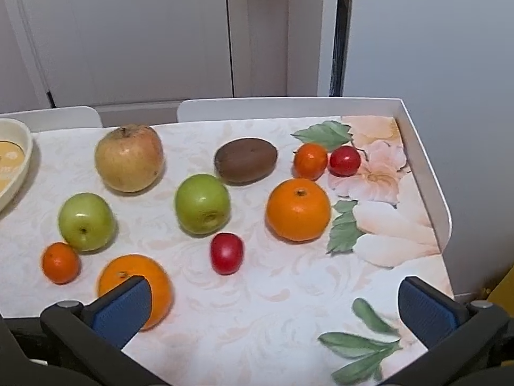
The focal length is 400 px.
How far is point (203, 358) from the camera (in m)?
0.284
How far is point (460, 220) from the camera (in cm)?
77.6
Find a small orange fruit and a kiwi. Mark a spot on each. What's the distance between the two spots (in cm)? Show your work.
Small orange fruit: pixel (298, 203), depth ≈ 34.5 cm
Kiwi: pixel (245, 160), depth ≈ 39.8 cm
Offset in the image plane ≈ 6.4 cm
Depth offset = 39.8 - 34.5 = 5.3 cm
Total distance = √(offset in the image plane² + depth offset²) = √(6.4² + 5.3²) = 8.3 cm
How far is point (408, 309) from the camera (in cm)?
12.3
